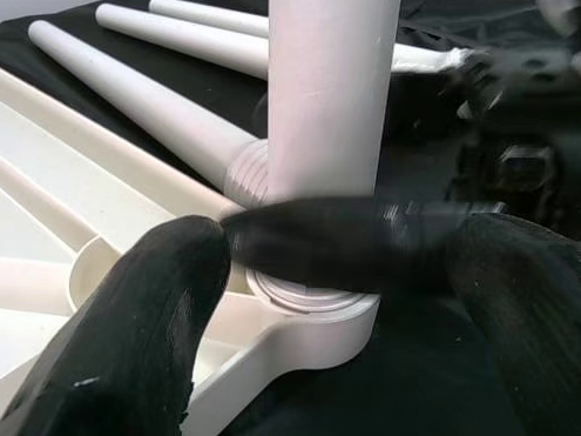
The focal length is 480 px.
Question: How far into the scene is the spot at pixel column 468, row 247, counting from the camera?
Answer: about 9.0 cm

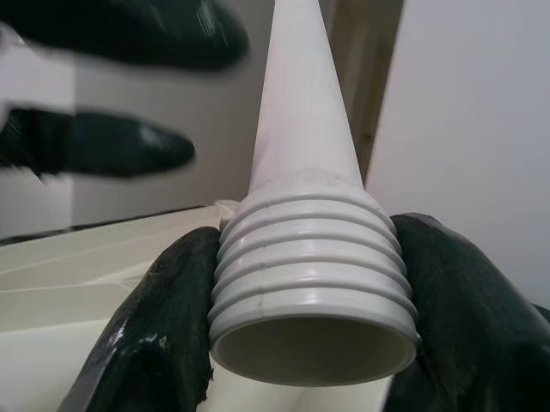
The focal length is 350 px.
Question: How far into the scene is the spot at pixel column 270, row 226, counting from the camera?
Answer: about 7.4 cm

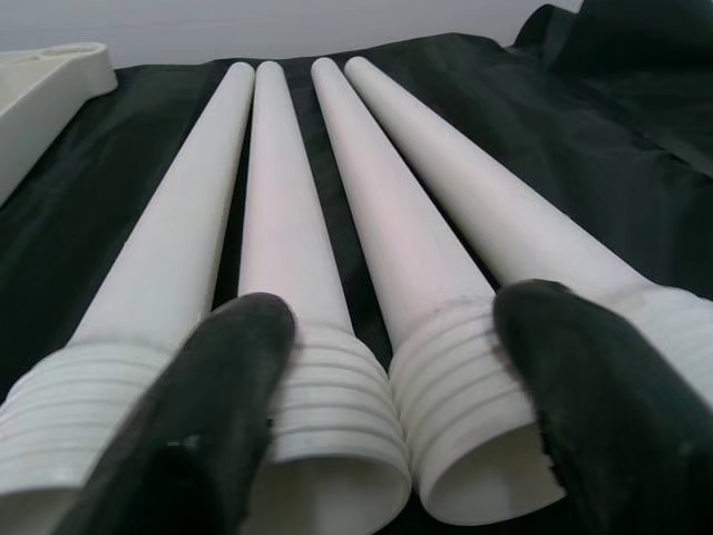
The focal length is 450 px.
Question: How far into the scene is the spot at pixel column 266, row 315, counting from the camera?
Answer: about 8.5 cm

